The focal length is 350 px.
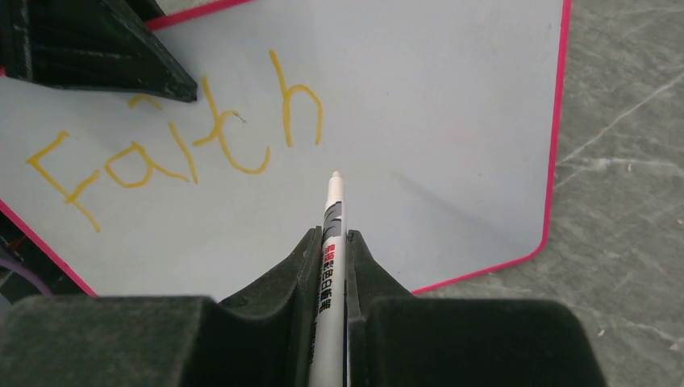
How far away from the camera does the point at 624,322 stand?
37.1cm

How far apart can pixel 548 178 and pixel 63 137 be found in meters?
0.37

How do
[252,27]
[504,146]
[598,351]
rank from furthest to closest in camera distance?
[598,351] → [504,146] → [252,27]

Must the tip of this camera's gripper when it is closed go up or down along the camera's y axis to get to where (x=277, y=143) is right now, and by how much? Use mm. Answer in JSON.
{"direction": "up", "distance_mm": 54}

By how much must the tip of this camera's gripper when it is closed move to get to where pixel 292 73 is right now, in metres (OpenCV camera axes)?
(-0.031, -0.096, 0.080)

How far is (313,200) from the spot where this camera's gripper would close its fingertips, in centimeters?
14.0

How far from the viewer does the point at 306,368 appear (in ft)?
0.27

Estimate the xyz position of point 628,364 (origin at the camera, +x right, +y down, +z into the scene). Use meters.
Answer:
(0.296, 0.182, 0.365)

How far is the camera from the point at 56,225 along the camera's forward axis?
0.850 feet

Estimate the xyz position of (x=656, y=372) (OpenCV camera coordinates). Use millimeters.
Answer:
(323, 189, 363)

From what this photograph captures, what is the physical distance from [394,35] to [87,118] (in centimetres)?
20.4

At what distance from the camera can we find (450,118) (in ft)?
0.87

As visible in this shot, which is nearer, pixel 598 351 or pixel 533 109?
pixel 533 109

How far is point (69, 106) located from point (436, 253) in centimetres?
31.3

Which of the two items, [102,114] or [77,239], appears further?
[77,239]

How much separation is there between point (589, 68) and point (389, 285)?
18.27 inches

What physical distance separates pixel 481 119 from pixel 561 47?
7.2cm

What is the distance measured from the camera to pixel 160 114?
0.749 ft

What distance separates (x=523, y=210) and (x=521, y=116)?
0.329ft

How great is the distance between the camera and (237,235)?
29.5 centimetres

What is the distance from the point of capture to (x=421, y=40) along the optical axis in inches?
9.16

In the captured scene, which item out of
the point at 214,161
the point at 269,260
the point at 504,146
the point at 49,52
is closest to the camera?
the point at 49,52

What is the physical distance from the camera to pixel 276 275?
0.09m

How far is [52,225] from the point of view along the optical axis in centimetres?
25.9

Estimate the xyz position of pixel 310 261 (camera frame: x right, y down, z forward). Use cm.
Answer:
(-1.1, 2.1, 10.6)

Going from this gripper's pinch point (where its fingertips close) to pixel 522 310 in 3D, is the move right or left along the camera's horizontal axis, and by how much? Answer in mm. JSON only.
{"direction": "right", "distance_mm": 22}

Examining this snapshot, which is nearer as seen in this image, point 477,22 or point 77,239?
point 477,22
